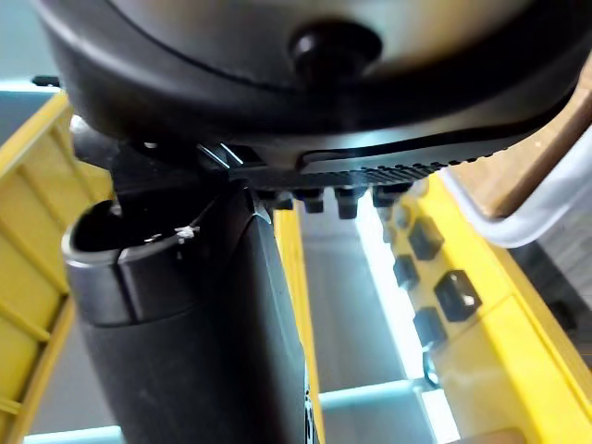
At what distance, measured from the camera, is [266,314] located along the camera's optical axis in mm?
72

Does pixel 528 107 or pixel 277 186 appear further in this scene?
pixel 277 186

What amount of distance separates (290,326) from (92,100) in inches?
2.99

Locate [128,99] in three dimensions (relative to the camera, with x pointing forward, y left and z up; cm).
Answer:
(5.1, 3.2, 2.3)

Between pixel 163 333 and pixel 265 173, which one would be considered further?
pixel 265 173

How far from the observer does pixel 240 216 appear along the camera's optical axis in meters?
0.07

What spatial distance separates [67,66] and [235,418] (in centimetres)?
7.9

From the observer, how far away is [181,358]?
5.6 centimetres

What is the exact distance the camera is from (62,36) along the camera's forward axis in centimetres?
4.6

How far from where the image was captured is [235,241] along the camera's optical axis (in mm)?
66

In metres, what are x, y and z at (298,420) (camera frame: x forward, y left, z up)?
(0.085, 0.001, -0.059)

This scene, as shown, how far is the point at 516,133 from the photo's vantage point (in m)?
0.06

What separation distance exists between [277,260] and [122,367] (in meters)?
0.05

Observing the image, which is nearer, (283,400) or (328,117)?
(328,117)

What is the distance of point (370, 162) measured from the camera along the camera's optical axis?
0.07m

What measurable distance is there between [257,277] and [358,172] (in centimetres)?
3.8

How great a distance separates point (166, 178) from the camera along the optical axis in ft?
0.21

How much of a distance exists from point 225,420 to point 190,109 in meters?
0.07

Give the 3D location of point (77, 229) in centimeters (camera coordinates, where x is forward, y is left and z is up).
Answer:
(6.3, 5.0, -0.1)

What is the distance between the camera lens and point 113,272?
0.05 metres
